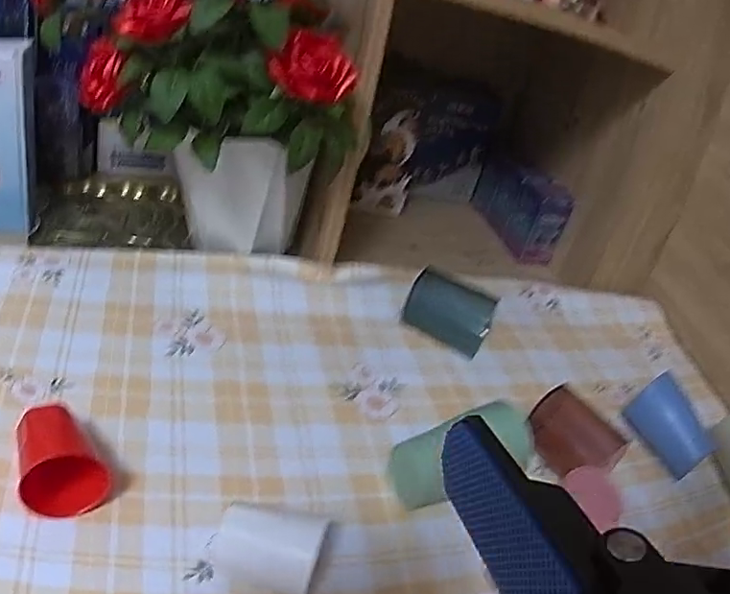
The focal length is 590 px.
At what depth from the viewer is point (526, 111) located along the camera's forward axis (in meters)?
0.976

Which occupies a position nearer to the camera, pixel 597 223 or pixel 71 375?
pixel 71 375

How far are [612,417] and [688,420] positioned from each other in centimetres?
9.4

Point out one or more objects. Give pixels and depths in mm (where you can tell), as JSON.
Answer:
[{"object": "pink cup", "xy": [594, 495], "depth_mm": 377}, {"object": "white cup", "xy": [269, 547], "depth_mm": 342}, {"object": "red cup", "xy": [61, 462]}]

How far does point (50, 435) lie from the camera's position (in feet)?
1.139

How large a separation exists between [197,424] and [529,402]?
0.346 metres

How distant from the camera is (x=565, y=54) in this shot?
862 millimetres

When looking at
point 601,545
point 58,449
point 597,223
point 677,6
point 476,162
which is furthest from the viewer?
point 476,162

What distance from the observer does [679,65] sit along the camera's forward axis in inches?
25.84

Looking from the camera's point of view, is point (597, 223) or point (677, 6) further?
point (597, 223)

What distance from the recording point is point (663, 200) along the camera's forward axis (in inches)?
30.68

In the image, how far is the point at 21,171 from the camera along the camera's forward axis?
594mm

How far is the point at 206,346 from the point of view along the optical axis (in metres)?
0.544

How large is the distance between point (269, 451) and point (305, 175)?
12.32 inches

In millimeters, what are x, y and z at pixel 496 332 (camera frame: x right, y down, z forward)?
(159, 43, 698)

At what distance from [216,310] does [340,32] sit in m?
0.327

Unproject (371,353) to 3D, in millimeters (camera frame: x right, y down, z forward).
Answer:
(8, 57, 604)

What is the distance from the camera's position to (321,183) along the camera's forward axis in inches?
25.94
